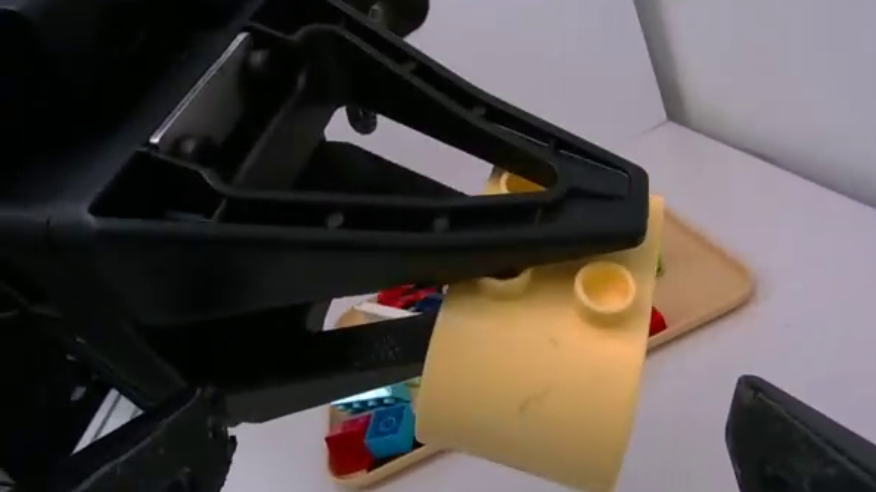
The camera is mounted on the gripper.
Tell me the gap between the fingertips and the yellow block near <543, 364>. 17 mm
